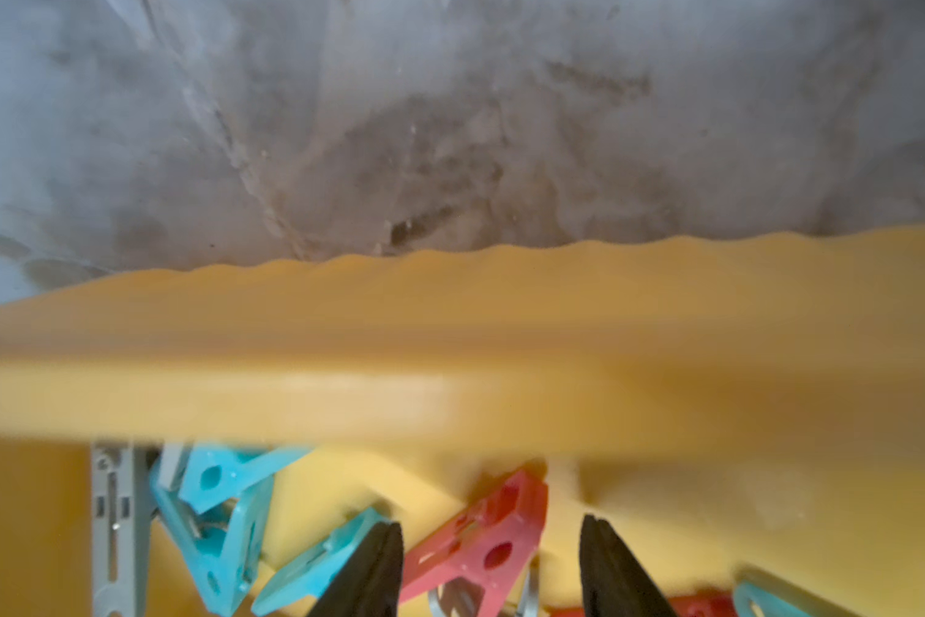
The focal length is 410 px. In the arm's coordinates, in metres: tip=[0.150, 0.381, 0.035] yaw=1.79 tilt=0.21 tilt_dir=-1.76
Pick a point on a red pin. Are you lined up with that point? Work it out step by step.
Red pin: at (486, 553)
Going straight down, the gripper lands at: (496, 541)
Gap right in the image ≈ -0.003 m
Gap up in the image ≈ -0.003 m
Image right, in the arm's axes = (cos(yaw), sin(yaw)) = (cos(1.79), sin(1.79)) = (-0.217, 0.976)
Image up, in the arm's axes = (-sin(yaw), cos(yaw)) = (-0.976, -0.217)
Move = gap right × image right + gap up × image up = -0.003 × (-0.217, 0.976) + (-0.003) × (-0.976, -0.217) = (0.004, -0.002) m
Target = tip + move = (0.150, 0.381) + (0.004, -0.002) = (0.154, 0.379) m
Distance to move = √(0.004² + (-0.002)²) = 0.004 m
Lined up (within 0.02 m)? 0.004 < 0.02, so yes
